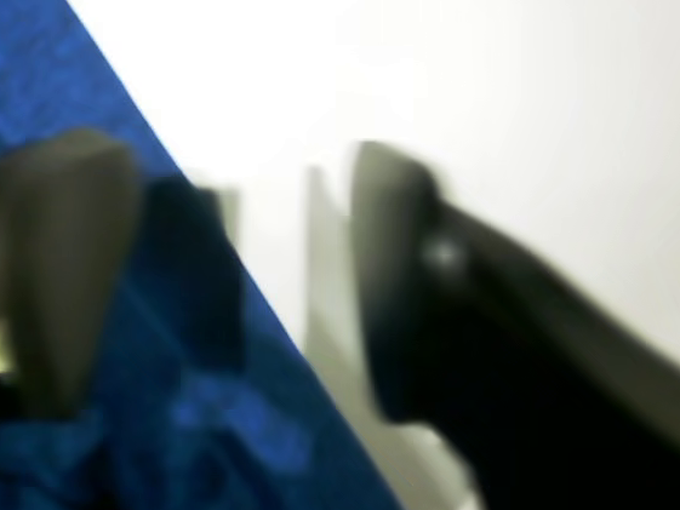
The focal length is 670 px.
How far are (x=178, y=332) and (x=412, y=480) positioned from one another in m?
0.073

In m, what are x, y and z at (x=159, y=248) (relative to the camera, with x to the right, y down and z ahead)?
(-0.038, -0.001, 0.137)

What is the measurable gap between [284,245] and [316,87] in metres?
0.037

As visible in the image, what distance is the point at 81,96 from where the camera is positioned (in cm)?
13.2

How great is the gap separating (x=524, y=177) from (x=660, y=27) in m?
0.053

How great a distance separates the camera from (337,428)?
15.6 cm

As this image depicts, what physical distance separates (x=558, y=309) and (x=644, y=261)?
0.414 feet

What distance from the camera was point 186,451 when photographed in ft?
0.460

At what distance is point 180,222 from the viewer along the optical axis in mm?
142

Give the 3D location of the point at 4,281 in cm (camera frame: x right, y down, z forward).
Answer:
(-4.1, 0.3, 7.7)

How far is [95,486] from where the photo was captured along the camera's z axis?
0.449 ft

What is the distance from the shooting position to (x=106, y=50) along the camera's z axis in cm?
13.2

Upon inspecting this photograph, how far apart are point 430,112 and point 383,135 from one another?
0.013 meters

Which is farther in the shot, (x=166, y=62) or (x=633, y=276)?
(x=633, y=276)

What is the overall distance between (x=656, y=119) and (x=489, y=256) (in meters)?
0.121

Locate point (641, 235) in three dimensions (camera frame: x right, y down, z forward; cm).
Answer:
(7.9, -0.5, 18.8)

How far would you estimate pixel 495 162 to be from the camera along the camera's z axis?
168mm

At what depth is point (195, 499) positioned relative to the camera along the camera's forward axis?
0.144 metres

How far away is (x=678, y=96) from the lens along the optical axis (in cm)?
18.3
